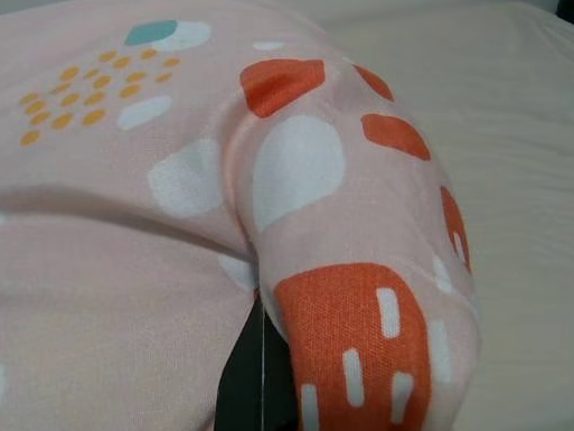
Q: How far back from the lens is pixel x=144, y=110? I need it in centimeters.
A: 13 centimeters
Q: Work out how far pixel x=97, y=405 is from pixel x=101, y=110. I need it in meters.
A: 0.09 meters
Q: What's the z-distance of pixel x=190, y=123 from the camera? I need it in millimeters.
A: 120 millimeters
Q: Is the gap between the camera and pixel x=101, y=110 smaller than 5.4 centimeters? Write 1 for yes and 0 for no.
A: 0
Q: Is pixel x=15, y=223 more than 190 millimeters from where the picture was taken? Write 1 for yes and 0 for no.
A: 0
